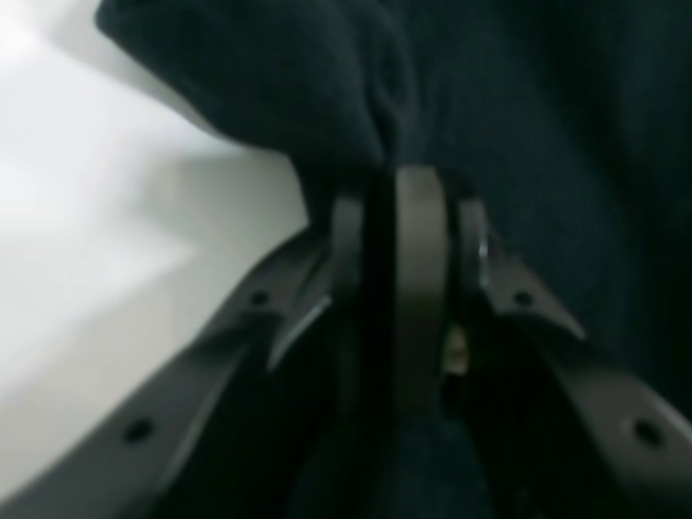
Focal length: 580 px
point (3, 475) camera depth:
4.2 inches
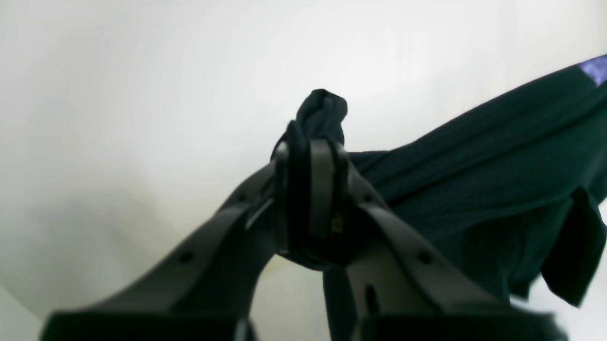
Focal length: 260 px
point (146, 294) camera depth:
2.1 inches
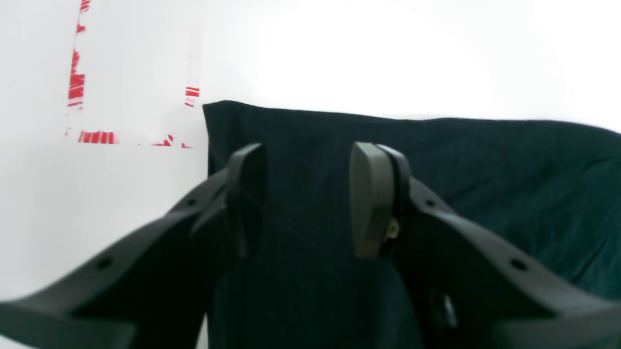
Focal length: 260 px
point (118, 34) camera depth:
7.3 inches
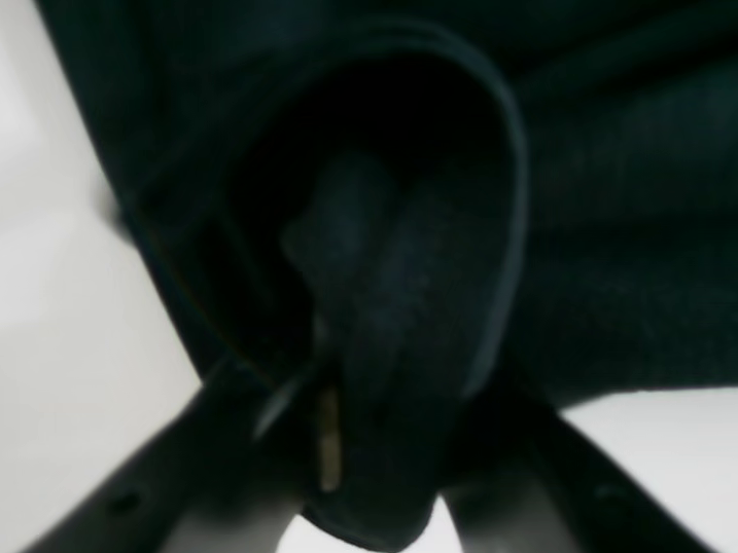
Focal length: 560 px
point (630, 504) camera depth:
2.4 inches
